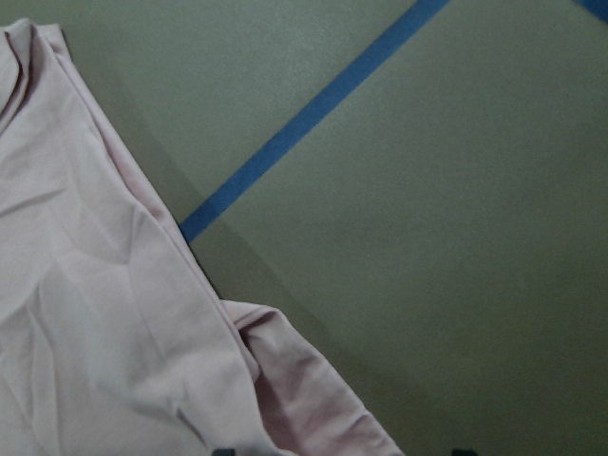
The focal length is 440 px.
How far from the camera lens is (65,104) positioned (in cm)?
21.9

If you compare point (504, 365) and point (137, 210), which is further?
point (137, 210)

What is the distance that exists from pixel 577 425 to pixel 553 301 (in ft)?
0.133

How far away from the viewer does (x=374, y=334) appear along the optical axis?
0.545ft

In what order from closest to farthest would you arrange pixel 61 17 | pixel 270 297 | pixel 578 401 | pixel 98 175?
pixel 578 401
pixel 270 297
pixel 98 175
pixel 61 17

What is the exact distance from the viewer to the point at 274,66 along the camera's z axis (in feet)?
0.647

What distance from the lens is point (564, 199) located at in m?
0.157

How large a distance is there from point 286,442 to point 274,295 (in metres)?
0.055

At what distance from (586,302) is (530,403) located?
3.9 centimetres

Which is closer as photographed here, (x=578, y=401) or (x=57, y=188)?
(x=578, y=401)

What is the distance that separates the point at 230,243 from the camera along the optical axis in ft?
0.616

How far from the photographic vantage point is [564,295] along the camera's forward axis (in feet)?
0.499

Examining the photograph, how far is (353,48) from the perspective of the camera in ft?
0.618

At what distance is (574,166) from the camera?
0.520 feet

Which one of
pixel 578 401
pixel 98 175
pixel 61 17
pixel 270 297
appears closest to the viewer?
pixel 578 401

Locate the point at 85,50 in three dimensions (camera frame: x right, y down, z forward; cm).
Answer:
(-11.5, -9.1, 22.8)

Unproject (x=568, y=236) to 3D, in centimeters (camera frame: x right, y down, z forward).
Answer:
(9.3, 0.3, 15.5)

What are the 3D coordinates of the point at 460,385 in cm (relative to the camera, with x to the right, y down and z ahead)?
(5.5, 5.6, 15.6)

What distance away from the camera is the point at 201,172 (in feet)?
0.647

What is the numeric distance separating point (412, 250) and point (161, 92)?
0.455 ft

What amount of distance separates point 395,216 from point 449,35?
7.8cm

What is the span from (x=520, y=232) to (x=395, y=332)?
0.058 meters

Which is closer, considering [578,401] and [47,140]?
[578,401]
